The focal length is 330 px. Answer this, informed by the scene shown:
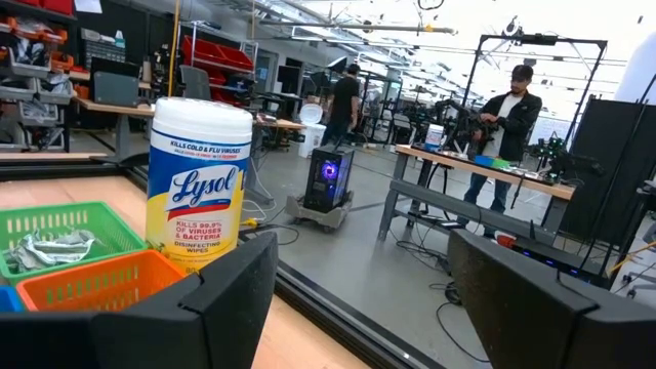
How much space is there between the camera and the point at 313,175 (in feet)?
9.216

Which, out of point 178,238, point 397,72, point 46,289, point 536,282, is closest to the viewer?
point 536,282

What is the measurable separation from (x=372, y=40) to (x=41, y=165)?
4967 mm

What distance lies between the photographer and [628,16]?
348.6cm

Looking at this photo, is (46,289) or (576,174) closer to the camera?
(46,289)

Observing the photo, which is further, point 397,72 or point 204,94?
point 397,72

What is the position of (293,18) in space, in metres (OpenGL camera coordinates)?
(-0.540, 2.489, -4.928)

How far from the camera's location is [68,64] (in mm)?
2333

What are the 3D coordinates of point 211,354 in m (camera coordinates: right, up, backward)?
(-0.022, -0.032, -0.062)

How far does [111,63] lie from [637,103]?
3649 mm

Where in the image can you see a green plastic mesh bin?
(60, 231)

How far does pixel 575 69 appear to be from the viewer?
11.792ft

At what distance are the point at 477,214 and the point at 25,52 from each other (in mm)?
3098

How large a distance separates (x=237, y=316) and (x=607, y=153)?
3.017 m

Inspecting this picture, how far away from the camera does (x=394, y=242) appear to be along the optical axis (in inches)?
110.76

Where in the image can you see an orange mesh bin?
(96,282)

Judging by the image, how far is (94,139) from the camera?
11.855 ft

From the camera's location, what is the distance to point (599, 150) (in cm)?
234.4

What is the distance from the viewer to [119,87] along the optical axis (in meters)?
2.246
